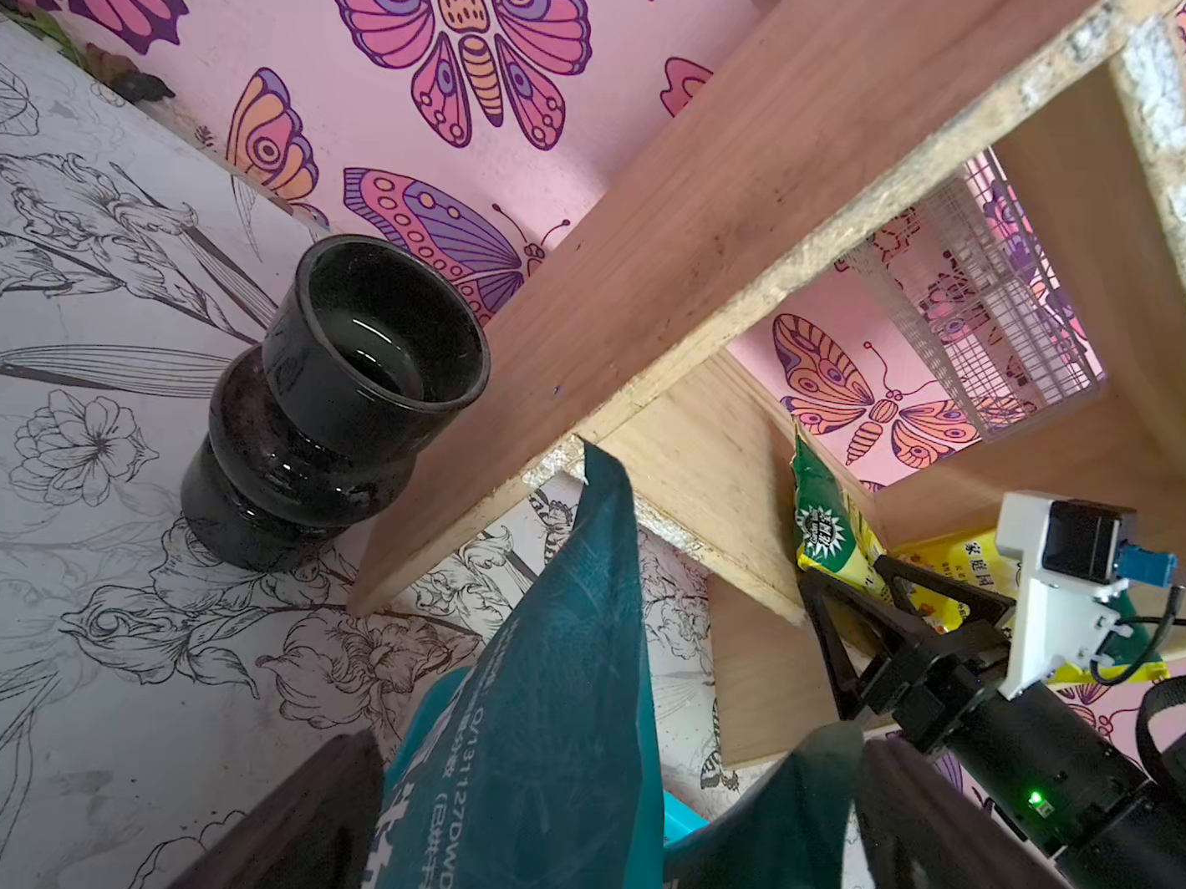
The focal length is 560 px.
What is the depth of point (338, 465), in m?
0.27
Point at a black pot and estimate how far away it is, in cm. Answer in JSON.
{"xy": [265, 489], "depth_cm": 26.7}
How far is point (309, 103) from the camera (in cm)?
45.1
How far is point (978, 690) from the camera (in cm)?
24.9
